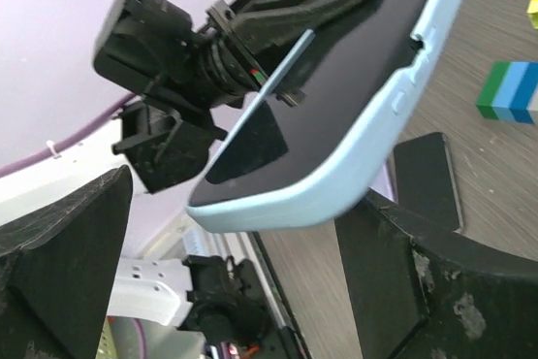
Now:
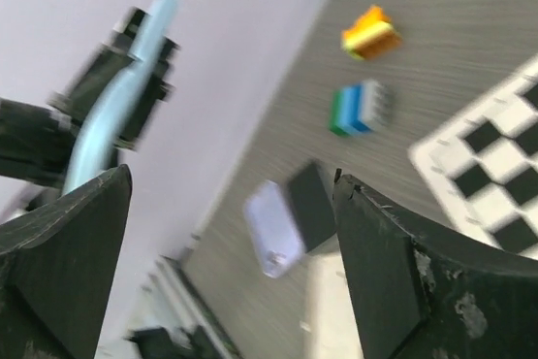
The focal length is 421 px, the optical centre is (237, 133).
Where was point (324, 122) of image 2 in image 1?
[468, 95]
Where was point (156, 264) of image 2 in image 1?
hidden
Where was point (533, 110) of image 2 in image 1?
out of view
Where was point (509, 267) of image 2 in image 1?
on the gripper
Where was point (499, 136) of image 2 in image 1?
out of view
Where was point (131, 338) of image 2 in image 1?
[185, 261]
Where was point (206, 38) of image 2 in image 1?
out of view
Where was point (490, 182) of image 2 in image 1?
out of view
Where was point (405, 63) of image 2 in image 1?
out of view
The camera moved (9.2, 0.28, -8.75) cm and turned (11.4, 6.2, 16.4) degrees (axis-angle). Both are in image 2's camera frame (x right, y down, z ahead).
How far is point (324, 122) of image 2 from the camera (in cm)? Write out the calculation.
Same point in image 1: (468, 95)
Lens distortion: small
Without the rotation = (468, 95) rotated by (-11.4, -6.2, -16.4) degrees = (403, 124)
Shift in x = 403 - 324 = 79 px
Pixels from centre = 403 - 237 = 166 px
Depth = (focal length * move right - pixels from centre * move ahead) / shift = (421 * 9.2 - 166 * (-8.75)) / 79 = (3873.2 - (-1452.5)) / 79 = 5325.7 / 79 = 67.4 cm
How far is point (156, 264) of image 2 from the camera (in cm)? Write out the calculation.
Same point in image 1: hidden, so can't triangulate
Estimated depth: about 88.1 cm
